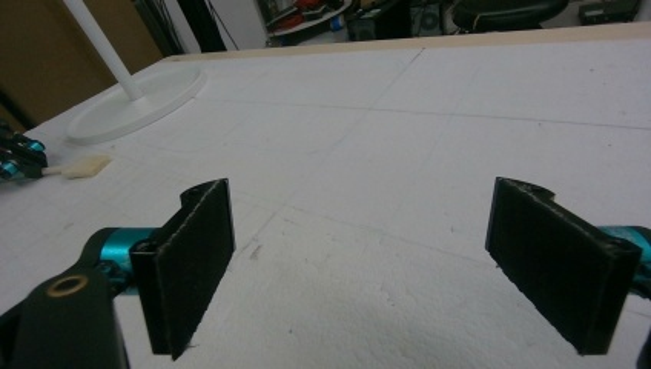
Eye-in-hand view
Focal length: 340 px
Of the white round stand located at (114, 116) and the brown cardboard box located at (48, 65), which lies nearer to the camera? The nearer one is the white round stand.
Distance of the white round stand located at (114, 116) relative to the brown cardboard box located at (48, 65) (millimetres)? Looks like 1580 millimetres.
